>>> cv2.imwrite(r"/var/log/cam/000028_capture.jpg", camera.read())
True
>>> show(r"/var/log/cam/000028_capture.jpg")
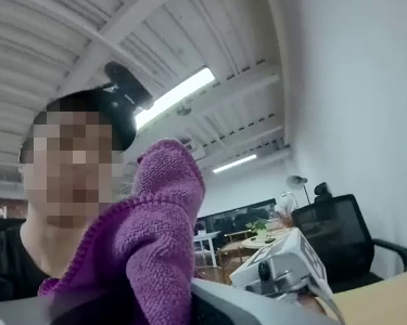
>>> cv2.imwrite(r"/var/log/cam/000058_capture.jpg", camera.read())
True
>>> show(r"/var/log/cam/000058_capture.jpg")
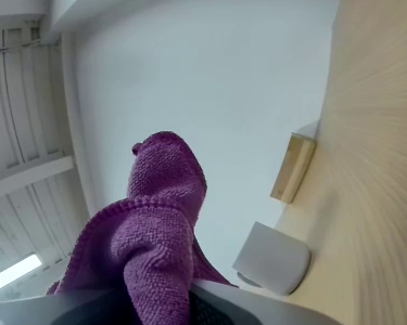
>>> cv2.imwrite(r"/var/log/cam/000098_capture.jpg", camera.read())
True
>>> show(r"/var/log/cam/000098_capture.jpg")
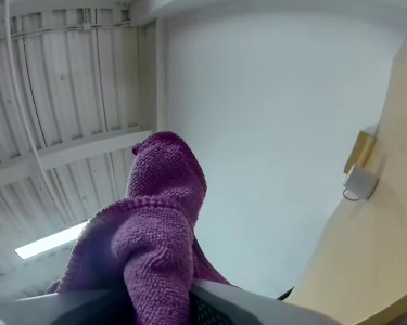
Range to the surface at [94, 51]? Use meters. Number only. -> 1.21
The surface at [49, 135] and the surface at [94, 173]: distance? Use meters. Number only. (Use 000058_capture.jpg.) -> 0.63
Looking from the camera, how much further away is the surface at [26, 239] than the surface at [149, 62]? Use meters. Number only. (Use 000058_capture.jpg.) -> 0.27
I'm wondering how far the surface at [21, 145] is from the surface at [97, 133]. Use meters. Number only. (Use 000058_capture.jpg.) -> 0.85
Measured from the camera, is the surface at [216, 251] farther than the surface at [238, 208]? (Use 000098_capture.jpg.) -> Yes
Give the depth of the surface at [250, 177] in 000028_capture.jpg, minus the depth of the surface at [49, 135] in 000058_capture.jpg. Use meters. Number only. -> 3.38
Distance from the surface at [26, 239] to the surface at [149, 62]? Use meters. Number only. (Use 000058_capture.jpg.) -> 2.17
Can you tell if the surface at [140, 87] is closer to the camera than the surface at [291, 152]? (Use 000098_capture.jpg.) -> No
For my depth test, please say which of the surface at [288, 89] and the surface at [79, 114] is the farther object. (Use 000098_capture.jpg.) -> surface at [79, 114]
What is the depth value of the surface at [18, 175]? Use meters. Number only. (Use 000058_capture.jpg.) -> 0.84
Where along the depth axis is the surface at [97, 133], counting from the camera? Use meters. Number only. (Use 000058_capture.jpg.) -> 1.11
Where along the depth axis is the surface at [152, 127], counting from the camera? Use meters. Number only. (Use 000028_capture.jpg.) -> 2.76
